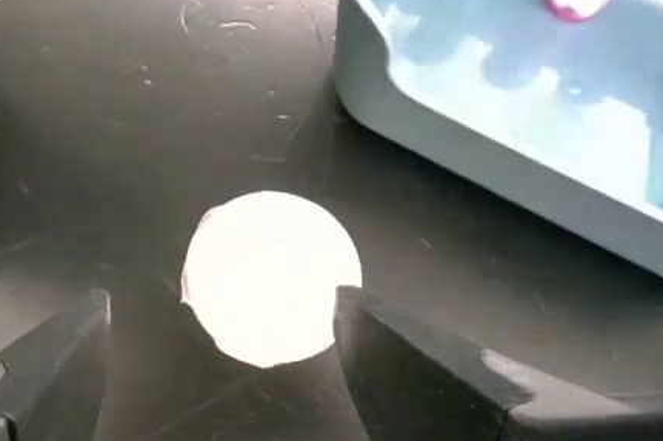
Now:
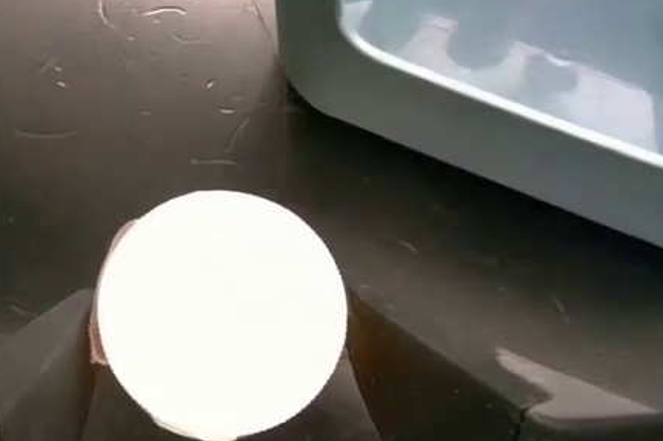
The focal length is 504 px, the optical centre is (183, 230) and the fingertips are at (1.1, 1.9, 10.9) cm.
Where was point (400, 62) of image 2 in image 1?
[436, 104]
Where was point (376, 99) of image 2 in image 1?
[411, 123]
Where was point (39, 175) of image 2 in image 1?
[127, 159]
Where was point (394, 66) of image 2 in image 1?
[431, 108]
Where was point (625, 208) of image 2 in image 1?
[602, 227]
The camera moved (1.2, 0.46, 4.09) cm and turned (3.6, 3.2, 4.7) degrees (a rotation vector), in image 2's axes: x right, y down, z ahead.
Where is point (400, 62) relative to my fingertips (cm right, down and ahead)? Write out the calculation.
In image 1: (436, 104)
Lens distortion: small
Without the rotation = (436, 104) rotated by (-3.6, -3.2, -4.7) degrees = (389, 122)
Disparity in y = 122 - 62 = 60 px
Pixels from centre = 122 - 230 = -108 px
Depth = (focal length · move down - pixels from centre · move ahead) / disparity = (504 · 0.46 - (-108) · 4.09) / 60 = (231.84 - (-441.72)) / 60 = 673.56 / 60 = 11.2 cm
Right of the camera = (x - centre x) · depth / focal length = (400 - 183) · 11.2 / 504 = 4.8 cm
Down from the camera = (y - centre y) · depth / focal length = (62 - 230) · 11.2 / 504 = -3.7 cm
From the fingertips = (right, down, depth) - fingertips = (4.8, -3.7, 11.2) - (1.1, 1.9, 10.9) = (3.7, -5.6, 0.3) cm
Between the fingers? no
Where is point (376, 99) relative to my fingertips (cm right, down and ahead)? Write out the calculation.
In image 1: (411, 123)
Lens distortion: small
Without the rotation = (411, 123) rotated by (-3.6, -3.2, -4.7) degrees = (368, 141)
Disparity in y = 141 - 99 = 42 px
Pixels from centre = 141 - 230 = -89 px
Depth = (focal length · move down - pixels from centre · move ahead) / disparity = (504 · 0.46 - (-89) · 4.09) / 42 = (231.84 - (-364.01)) / 42 = 595.85 / 42 = 14.2 cm
Right of the camera = (x - centre x) · depth / focal length = (376 - 183) · 14.2 / 504 = 5.4 cm
Down from the camera = (y - centre y) · depth / focal length = (99 - 230) · 14.2 / 504 = -3.7 cm
From the fingertips = (right, down, depth) - fingertips = (5.4, -3.7, 14.2) - (1.1, 1.9, 10.9) = (4.3, -5.6, 3.3) cm
Between the fingers? no
